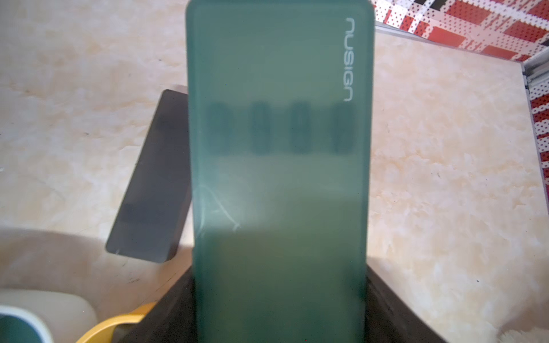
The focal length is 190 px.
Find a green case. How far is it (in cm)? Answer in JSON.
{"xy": [281, 59], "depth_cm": 7.5}
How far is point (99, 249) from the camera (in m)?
0.238
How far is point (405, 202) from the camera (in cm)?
29.3
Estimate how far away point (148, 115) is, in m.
0.280
